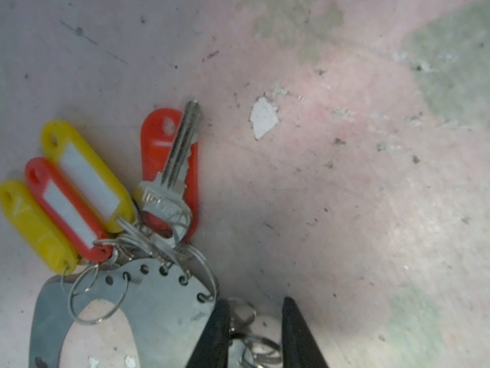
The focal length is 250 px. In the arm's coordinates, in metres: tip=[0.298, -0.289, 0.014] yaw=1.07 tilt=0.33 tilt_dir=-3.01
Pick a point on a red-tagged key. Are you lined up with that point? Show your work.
Red-tagged key: at (58, 199)
Where the gripper would land: (254, 299)
Offset right in the image ≈ -0.079 m
Offset up in the image ≈ 0.036 m
Image right, in the arm's axes = (cos(yaw), sin(yaw)) = (cos(1.07), sin(1.07)) = (0.480, 0.877)
Image up, in the arm's axes = (-sin(yaw), cos(yaw)) = (-0.877, 0.480)
Move = offset right * image right + offset up * image up = -0.079 * (0.480, 0.877) + 0.036 * (-0.877, 0.480) = (-0.069, -0.052) m
Target = tip + move = (0.298, -0.289) + (-0.069, -0.052) = (0.229, -0.341) m
Length of the move = sqrt((-0.069)^2 + (-0.052)^2) = 0.086 m
Lined up (within 0.02 m)? 0.086 >= 0.02, so no
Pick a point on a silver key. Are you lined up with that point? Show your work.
Silver key: at (157, 196)
Where the gripper would land: (254, 299)
Offset right in the image ≈ -0.036 m
Offset up in the image ≈ 0.039 m
Image right, in the arm's axes = (cos(yaw), sin(yaw)) = (cos(1.07), sin(1.07)) = (0.480, 0.877)
Image up, in the arm's axes = (-sin(yaw), cos(yaw)) = (-0.877, 0.480)
Move = offset right * image right + offset up * image up = -0.036 * (0.480, 0.877) + 0.039 * (-0.877, 0.480) = (-0.051, -0.013) m
Target = tip + move = (0.298, -0.289) + (-0.051, -0.013) = (0.247, -0.302) m
Length of the move = sqrt((-0.051)^2 + (-0.013)^2) = 0.053 m
Lined up (within 0.02 m)? 0.053 >= 0.02, so no
